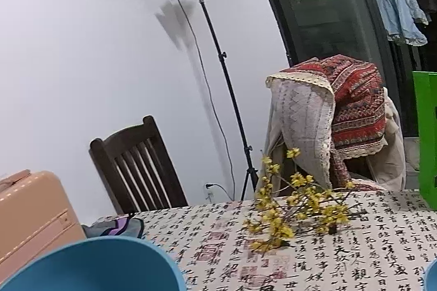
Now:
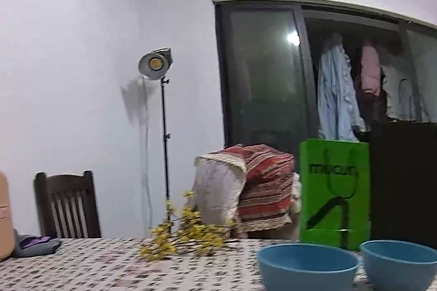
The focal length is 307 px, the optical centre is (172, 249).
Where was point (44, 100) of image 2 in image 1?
[72, 56]
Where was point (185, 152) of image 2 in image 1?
[244, 66]
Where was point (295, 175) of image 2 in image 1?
[385, 90]
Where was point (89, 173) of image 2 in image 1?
[149, 118]
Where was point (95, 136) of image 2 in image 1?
[144, 74]
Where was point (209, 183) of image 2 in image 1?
[292, 109]
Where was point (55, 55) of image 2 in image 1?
[67, 3]
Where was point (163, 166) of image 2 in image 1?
[226, 87]
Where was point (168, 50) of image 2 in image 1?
out of view
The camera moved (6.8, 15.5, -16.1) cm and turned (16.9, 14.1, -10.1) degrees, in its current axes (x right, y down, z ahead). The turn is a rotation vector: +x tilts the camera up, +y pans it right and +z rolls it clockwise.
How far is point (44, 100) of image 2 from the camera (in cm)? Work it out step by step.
Same point in image 1: (72, 56)
Lens distortion: too large to triangulate
Depth ≈ 109.3 cm
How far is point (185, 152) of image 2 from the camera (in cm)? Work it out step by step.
Same point in image 1: (244, 66)
Lens distortion: too large to triangulate
Depth ≈ 207.9 cm
